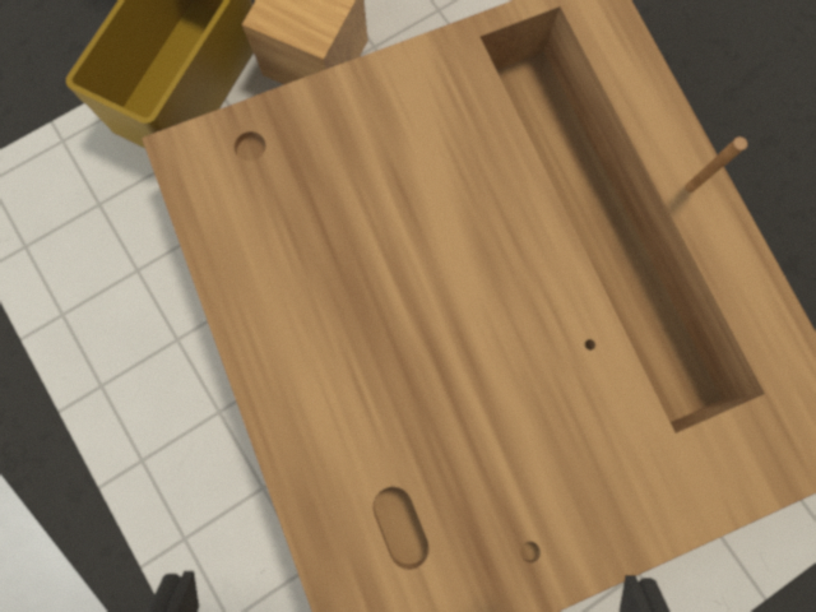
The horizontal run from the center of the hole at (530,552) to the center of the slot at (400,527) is 4 centimeters.
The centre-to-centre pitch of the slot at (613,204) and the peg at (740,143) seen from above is 3 centimeters.
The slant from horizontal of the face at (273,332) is 0°.
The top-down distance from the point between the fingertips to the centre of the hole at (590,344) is 9 centimeters.
